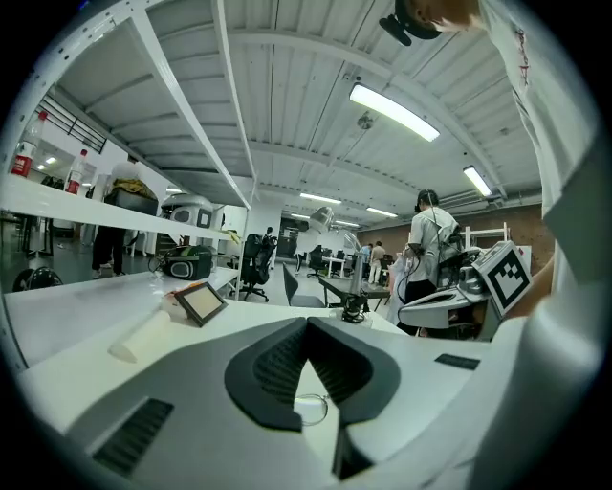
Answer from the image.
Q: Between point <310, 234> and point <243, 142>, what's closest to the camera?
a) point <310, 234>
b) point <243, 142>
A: a
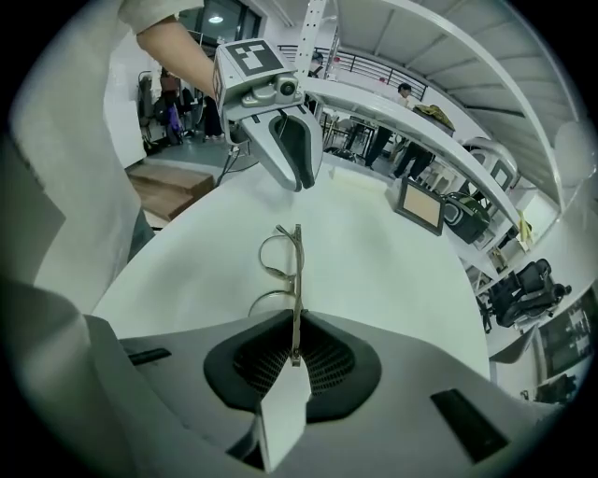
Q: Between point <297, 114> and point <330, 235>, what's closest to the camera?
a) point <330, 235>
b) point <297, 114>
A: b
